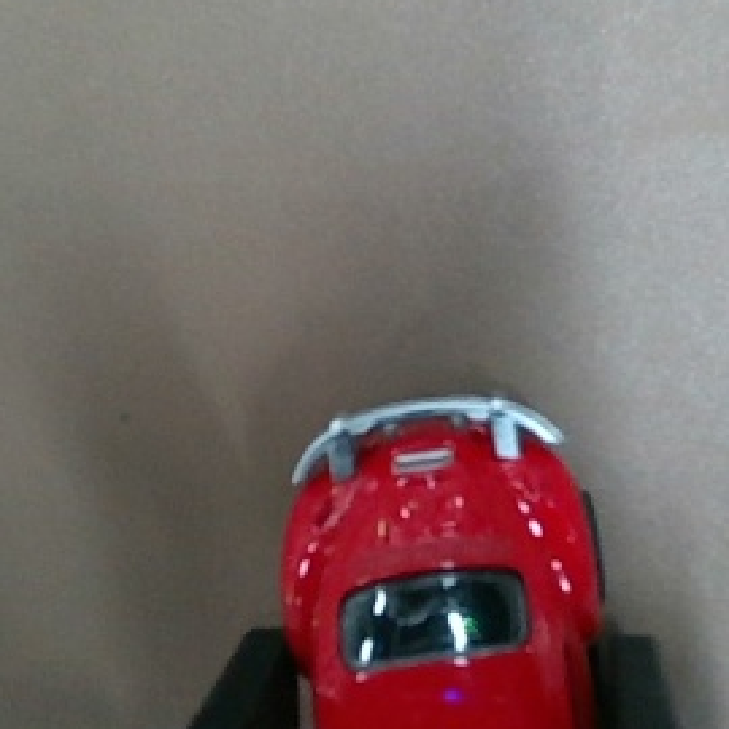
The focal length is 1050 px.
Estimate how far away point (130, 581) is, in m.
0.16
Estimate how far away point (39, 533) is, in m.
0.16
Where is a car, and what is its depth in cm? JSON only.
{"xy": [444, 560], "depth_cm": 13.2}
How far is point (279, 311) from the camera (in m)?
0.16
